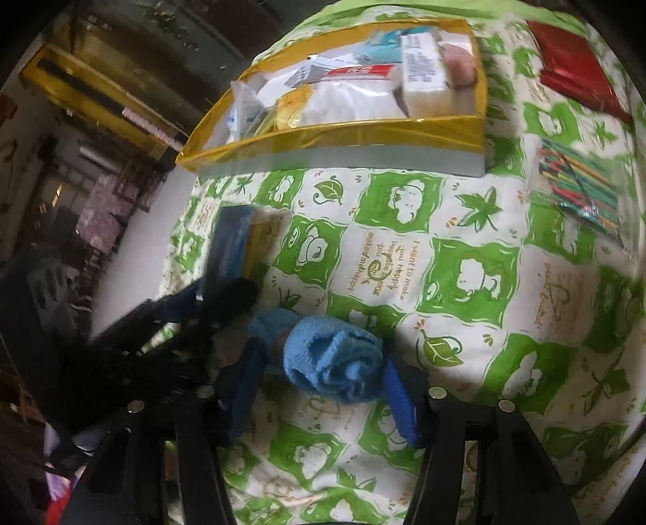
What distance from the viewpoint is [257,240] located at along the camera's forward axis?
177 millimetres

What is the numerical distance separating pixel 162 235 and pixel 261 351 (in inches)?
78.87

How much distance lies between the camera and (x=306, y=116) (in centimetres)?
12.8

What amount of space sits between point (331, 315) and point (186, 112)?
2.508 metres

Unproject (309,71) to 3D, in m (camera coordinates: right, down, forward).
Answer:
(-0.010, -0.202, 0.179)

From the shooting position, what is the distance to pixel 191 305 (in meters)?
0.164

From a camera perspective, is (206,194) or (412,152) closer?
(412,152)

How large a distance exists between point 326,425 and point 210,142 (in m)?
0.318

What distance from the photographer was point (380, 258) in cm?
12.8

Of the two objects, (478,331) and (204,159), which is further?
(204,159)

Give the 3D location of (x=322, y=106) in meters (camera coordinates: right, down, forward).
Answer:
(0.002, -0.103, 0.122)

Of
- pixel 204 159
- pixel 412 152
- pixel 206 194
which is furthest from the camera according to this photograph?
pixel 206 194

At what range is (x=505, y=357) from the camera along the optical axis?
8.1cm

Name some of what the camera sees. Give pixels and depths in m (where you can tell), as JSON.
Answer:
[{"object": "box", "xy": [335, 137], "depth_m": 0.120}, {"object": "towel roll", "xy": [335, 363], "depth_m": 0.092}, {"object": "red packet", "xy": [573, 76]}, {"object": "sticks", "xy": [581, 181]}, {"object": "bedspread", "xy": [464, 282], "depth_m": 0.100}]

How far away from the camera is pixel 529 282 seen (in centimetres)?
8.0

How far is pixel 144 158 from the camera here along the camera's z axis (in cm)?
192.0

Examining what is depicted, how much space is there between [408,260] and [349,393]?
0.227 feet

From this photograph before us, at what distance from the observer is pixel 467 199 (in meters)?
0.107
